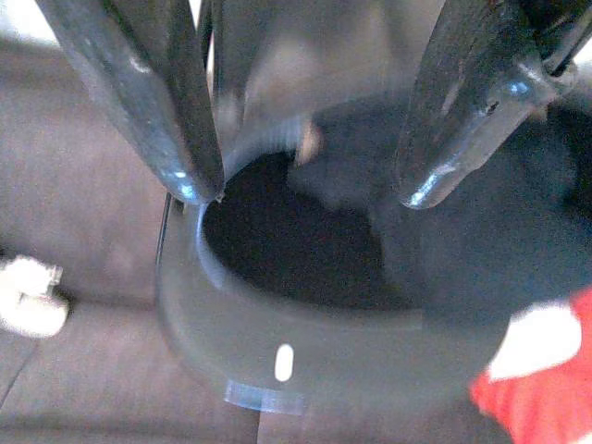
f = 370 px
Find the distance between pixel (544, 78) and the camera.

5.7 centimeters.

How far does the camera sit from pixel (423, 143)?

8.5 centimeters.

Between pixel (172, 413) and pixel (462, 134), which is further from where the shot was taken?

Pixel (172, 413).

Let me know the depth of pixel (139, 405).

51.7 centimeters.

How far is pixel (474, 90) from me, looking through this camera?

6.3 centimeters.

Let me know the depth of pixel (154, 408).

51.8 centimeters.

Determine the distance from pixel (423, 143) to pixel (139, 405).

56.9 centimeters.

